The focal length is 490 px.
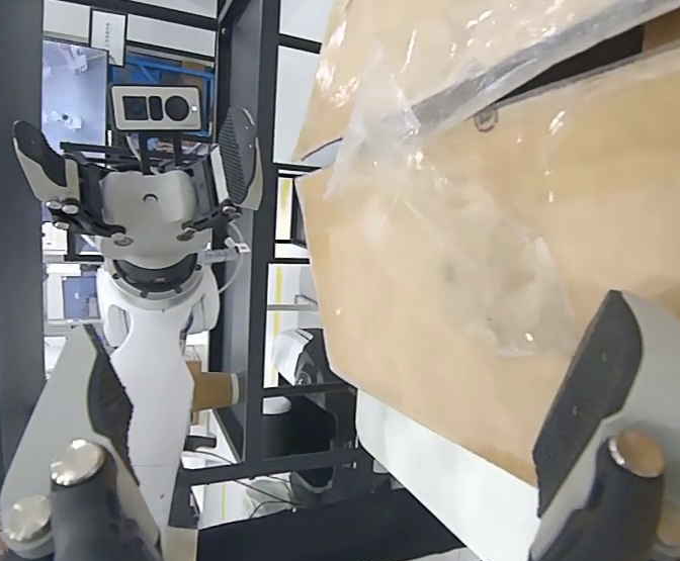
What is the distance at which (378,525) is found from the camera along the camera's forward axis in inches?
39.09

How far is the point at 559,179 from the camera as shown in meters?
0.13

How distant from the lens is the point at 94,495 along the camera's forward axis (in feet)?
0.25

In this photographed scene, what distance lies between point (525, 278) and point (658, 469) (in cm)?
8.5

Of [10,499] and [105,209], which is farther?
[105,209]

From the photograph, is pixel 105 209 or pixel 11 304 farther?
pixel 11 304

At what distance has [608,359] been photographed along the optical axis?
0.08 m

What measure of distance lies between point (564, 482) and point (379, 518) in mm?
1036

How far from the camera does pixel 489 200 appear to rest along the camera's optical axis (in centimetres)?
16.0

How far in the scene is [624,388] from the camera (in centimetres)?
7.7

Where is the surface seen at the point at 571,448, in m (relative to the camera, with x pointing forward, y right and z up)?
(0.080, 0.038, -0.029)

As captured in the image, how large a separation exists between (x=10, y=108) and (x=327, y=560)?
0.92m

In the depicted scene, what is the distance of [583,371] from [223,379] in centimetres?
75.6

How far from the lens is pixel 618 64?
4.56 inches

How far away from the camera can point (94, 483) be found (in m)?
0.08

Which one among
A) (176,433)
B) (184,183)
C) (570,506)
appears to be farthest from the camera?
(176,433)

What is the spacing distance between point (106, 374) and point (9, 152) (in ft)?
2.23

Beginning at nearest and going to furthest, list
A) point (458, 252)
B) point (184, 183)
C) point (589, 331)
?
1. point (589, 331)
2. point (458, 252)
3. point (184, 183)

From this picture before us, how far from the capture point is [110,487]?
3.06 inches

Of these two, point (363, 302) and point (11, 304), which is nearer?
point (363, 302)

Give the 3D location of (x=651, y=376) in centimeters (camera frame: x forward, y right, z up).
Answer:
(7.6, 5.0, -1.6)

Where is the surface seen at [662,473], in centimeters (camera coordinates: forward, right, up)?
(6.8, 4.7, -2.9)
